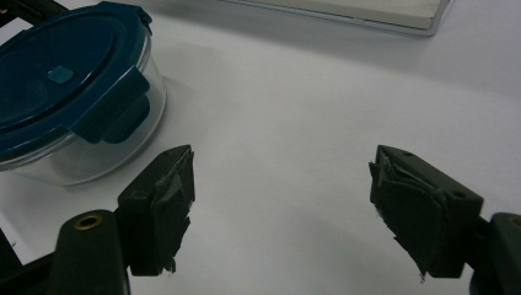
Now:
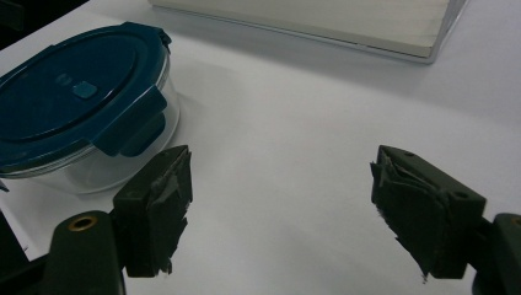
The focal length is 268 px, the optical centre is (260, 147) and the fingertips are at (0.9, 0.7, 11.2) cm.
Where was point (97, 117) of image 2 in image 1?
[74, 103]
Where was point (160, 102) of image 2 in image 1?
[141, 84]
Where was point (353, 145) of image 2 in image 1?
[349, 126]
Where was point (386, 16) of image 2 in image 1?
out of view
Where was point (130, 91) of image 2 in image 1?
[109, 74]
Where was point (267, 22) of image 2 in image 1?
out of view
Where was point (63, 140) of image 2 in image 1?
[40, 129]
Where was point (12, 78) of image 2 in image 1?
out of view
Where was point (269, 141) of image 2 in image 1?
[262, 125]
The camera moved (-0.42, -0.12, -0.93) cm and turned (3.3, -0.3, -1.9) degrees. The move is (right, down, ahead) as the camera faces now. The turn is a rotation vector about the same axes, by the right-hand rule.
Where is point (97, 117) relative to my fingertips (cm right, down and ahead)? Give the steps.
Match in image 1: (74, 103)
Lens distortion: small
Corrected for the turn = (74, 103) rotated by (-3.3, 0.3, 1.9) degrees = (79, 113)
Disparity in x = 79 − 97 = -18 px
Pixels from centre = 79 − 260 = -181 px
Depth = (focal length × move right − pixels from centre × move ahead) / disparity = (268 × (-0.42) − (-181) × (-0.93)) / (-18) = (-112.56 − 168.33) / (-18) = -280.89 / (-18) = 15.6 cm
Right of the camera = (x − centre x) × depth / focal length = (97 − 260) × 15.6 / 268 = -9.5 cm
Down from the camera = (y − centre y) × depth / focal length = (117 − 147) × 15.6 / 268 = -1.7 cm
Offset = (right, down, depth) − fingertips = (-9.5, -1.7, 15.6) − (0.9, 0.7, 11.2) = (-10.4, -2.4, 4.4) cm
Between the fingers? no
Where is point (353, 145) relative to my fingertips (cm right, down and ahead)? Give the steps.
Match in image 1: (349, 126)
Lens distortion: small
Corrected for the turn = (349, 126) rotated by (-3.3, 0.3, 1.9) degrees = (351, 144)
Disparity in x = 351 − 353 = -2 px, too small to triangulate
Depth by eye ≈ 19.2 cm
Right of the camera = (x − centre x) × depth / focal length = (353 − 260) × 19.2 / 268 = 6.7 cm
Down from the camera = (y − centre y) × depth / focal length = (145 − 147) × 19.2 / 268 = -0.1 cm
Offset = (right, down, depth) − fingertips = (6.7, -0.1, 19.2) − (0.9, 0.7, 11.2) = (5.8, -0.8, 8.0) cm
Between the fingers? no
